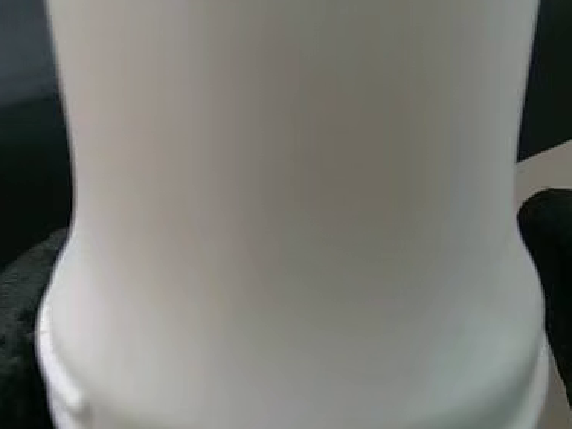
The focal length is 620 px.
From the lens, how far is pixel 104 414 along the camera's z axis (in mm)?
62

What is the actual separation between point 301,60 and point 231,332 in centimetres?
2.6

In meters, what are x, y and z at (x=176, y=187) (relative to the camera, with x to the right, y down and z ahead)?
(-0.011, -0.003, 0.061)

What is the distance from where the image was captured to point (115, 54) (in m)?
0.061

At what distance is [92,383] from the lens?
6.2 cm

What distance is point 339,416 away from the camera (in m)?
0.058

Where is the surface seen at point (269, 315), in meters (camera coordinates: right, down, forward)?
(-0.002, 0.010, 0.059)

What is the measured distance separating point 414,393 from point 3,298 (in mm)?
45

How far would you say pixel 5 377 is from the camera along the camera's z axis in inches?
2.43

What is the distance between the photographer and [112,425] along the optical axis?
0.062 meters

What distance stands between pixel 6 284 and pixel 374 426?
0.143 feet

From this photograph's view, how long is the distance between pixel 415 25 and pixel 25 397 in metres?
0.052

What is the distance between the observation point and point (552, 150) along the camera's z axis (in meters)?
0.356

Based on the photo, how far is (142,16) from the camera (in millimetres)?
56

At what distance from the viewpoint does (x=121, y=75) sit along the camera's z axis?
0.198ft

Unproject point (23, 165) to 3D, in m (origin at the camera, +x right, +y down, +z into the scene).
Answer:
(-0.090, -0.017, 0.212)

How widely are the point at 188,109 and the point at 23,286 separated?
0.030 metres
